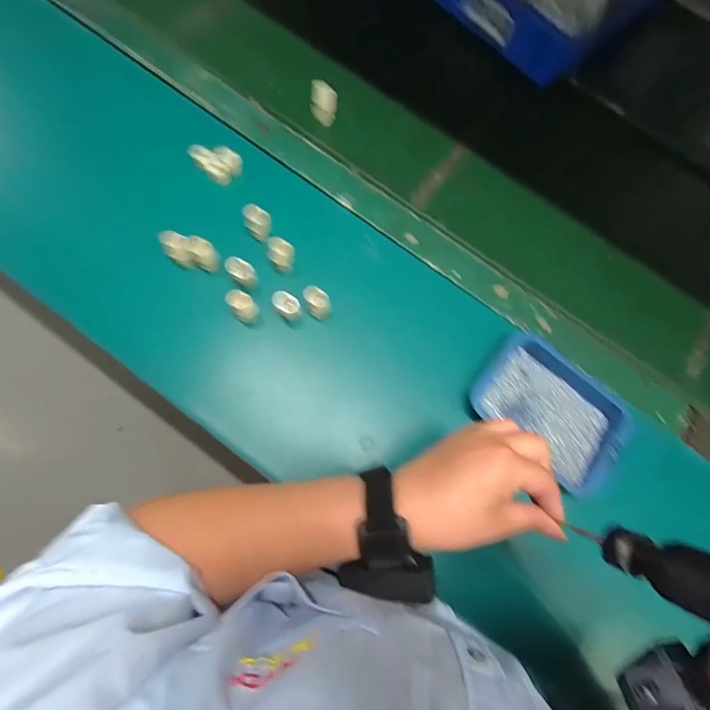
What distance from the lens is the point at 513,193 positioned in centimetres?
56.1

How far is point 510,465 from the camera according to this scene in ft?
0.82

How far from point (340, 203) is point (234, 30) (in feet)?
0.94

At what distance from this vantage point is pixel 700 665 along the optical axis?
0.21 meters

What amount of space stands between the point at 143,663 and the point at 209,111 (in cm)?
57.7

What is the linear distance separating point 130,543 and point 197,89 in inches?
21.73

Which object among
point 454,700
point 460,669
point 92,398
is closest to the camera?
point 454,700

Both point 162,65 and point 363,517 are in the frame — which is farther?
point 162,65

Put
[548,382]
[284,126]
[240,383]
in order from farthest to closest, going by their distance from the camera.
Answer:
[240,383] > [284,126] > [548,382]

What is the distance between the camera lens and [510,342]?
1.460 feet

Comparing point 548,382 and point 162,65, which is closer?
point 548,382

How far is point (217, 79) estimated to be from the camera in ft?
1.68

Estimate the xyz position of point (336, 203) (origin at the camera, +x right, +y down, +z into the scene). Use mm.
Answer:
(-24, -190, 472)

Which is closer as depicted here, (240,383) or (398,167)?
(398,167)

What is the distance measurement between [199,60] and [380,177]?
0.970ft

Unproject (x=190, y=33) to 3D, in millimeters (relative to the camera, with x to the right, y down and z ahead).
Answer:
(-222, -435, 506)

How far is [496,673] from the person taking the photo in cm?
23.0

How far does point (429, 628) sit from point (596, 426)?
302mm

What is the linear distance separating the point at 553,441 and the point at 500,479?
0.21 m

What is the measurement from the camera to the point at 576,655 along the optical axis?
0.36 m

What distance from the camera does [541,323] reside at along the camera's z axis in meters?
0.46

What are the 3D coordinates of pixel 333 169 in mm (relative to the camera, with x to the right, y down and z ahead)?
(-28, -242, 486)

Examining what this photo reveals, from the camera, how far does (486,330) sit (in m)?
0.46
